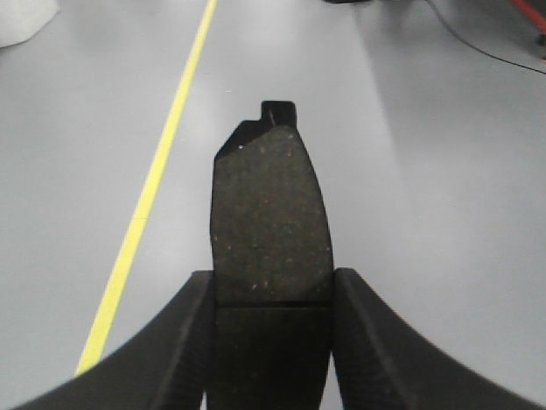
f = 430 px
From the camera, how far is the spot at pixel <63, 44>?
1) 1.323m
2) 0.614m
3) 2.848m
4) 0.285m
3
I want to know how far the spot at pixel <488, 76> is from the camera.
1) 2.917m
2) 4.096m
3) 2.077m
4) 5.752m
3
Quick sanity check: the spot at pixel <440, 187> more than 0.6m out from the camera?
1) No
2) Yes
2
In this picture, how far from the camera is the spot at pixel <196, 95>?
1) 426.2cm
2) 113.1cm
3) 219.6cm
3
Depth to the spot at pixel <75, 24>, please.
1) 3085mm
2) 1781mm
1
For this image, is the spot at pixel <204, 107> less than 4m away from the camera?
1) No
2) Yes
2
